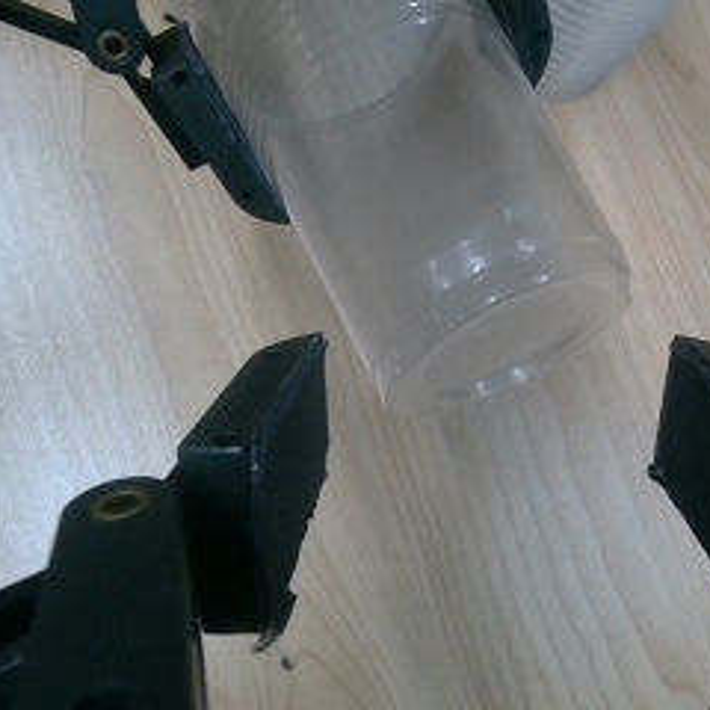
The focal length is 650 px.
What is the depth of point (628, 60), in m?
0.262
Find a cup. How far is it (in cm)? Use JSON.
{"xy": [465, 249], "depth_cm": 10.2}
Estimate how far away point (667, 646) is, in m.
0.240
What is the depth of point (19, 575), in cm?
19.3
